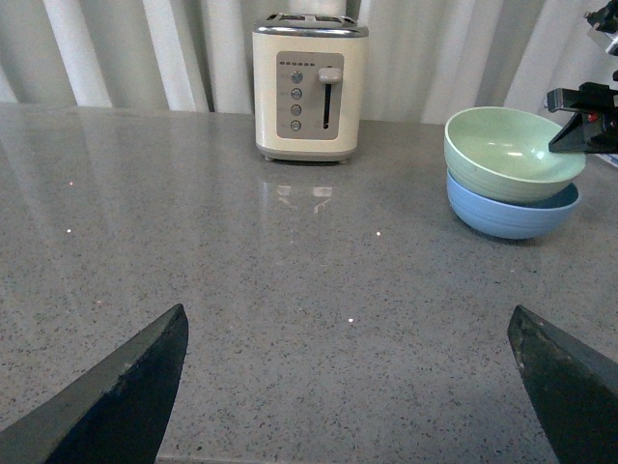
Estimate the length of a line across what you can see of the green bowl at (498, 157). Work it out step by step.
True size ≈ 13.8 cm
Edges: (444, 139), (579, 173)
Size in the image = √((579 − 444)² + (173 − 139)²) = 139 px
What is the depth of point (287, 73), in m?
0.486
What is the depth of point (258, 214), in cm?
44.8
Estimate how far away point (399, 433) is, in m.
0.227
